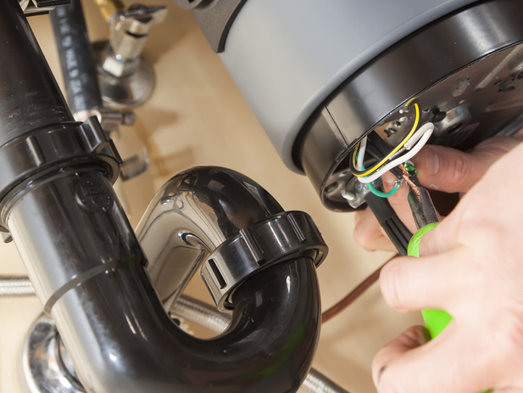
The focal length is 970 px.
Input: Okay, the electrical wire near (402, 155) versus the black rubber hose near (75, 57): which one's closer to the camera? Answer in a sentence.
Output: It's the electrical wire.
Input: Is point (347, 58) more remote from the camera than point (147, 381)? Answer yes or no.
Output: Yes
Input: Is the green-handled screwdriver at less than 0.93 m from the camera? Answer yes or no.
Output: Yes
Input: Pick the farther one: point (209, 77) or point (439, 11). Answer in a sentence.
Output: It would be point (209, 77).
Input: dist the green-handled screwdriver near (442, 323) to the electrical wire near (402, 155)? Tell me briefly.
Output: Around 0.085 m.
